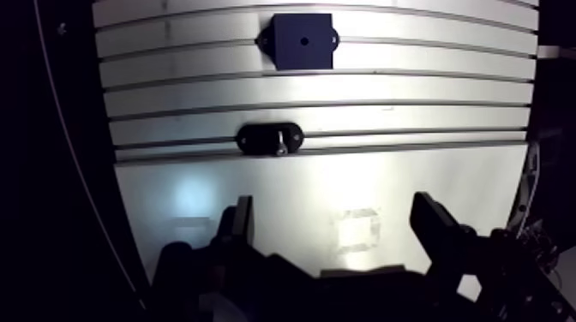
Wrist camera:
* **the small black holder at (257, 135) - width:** 5.0 centimetres
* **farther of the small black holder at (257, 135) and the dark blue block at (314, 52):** the small black holder
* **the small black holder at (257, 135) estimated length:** 10.9 centimetres
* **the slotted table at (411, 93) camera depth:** 49.8 centimetres
